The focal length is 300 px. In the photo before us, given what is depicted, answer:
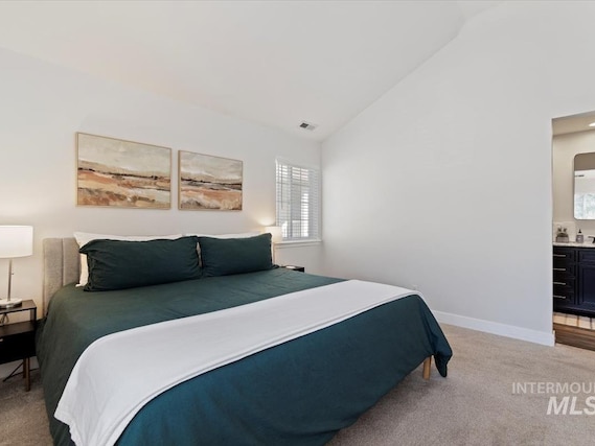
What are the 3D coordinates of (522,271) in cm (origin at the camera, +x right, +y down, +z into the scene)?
(227, 48, 297)

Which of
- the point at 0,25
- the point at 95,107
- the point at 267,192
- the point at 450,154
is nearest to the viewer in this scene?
the point at 0,25

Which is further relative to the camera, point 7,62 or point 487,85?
point 487,85

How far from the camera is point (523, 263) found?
296 centimetres

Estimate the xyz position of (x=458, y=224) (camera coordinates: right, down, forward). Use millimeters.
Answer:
(1839, 12, 3381)

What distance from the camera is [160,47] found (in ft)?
8.47

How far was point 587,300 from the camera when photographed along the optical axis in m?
3.47

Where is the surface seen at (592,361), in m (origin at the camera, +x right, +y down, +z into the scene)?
(2.46, 1.16, 2.44)

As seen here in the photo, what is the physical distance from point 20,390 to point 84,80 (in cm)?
248

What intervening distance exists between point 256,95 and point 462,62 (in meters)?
2.34

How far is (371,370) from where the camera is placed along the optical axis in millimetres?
1665

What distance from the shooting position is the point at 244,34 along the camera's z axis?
105 inches

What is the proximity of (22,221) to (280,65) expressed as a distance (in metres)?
2.64

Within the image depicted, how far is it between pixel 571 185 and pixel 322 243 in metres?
3.50

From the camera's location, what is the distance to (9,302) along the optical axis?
2.22m

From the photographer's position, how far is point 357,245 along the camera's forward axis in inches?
172

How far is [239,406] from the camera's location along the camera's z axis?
1095mm

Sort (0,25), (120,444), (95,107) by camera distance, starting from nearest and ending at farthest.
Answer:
(120,444)
(0,25)
(95,107)

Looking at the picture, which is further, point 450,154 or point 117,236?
point 450,154

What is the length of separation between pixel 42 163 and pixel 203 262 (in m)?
1.51

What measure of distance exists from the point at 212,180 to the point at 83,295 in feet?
5.95

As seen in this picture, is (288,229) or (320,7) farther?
(288,229)

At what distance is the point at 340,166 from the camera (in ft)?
15.0
